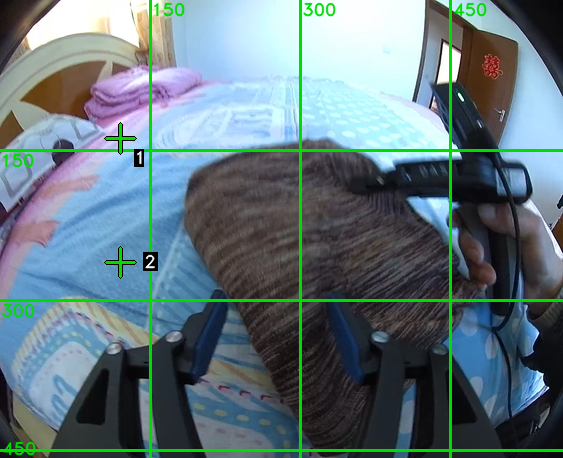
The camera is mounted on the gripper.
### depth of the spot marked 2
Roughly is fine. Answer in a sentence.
The camera is separated from the spot marked 2 by 16 centimeters.

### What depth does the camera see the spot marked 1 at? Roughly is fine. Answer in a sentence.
The spot marked 1 is at a depth of 38 centimeters.

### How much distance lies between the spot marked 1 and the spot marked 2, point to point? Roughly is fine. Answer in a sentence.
From the spot marked 1 to the spot marked 2 it is 42 centimeters.

